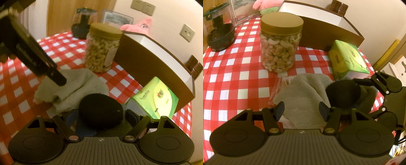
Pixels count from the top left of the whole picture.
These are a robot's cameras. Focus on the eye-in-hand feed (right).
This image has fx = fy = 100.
A straight line from the round table @ (228, 81) to the crumpled grey-beige towel @ (304, 94) would be 20.8 cm long.
The spot at (264, 92) has a depth from the camera of 21.8 cm.
The camera is separated from the round table @ (228, 81) by 20.1 cm.
The distance between the camera and the crumpled grey-beige towel @ (304, 94) comes out to 19.2 cm.
